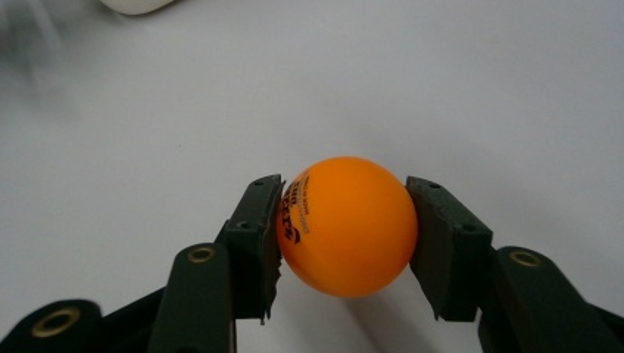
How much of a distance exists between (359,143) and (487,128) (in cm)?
6.4

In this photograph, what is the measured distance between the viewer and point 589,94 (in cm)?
16.2

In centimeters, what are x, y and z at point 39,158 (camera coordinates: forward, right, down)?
(19.5, -16.7, -1.1)

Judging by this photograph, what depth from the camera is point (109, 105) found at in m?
0.210

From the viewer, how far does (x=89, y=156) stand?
0.621 feet

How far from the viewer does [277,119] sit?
0.601 feet

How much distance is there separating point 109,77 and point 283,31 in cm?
12.7

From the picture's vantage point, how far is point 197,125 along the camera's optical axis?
0.190 metres

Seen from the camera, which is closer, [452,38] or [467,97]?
[467,97]

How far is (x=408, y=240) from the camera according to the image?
0.076m

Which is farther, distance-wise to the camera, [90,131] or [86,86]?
[86,86]

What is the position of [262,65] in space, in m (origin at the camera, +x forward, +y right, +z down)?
(0.209, -0.032, -0.072)

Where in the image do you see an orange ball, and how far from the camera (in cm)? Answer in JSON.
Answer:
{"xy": [346, 224], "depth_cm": 6.5}

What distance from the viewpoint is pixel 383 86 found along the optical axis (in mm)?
185

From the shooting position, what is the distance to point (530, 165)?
0.483 feet

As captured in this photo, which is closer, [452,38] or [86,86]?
[452,38]

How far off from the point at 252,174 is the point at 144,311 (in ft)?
0.352

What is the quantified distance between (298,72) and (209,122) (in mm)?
62
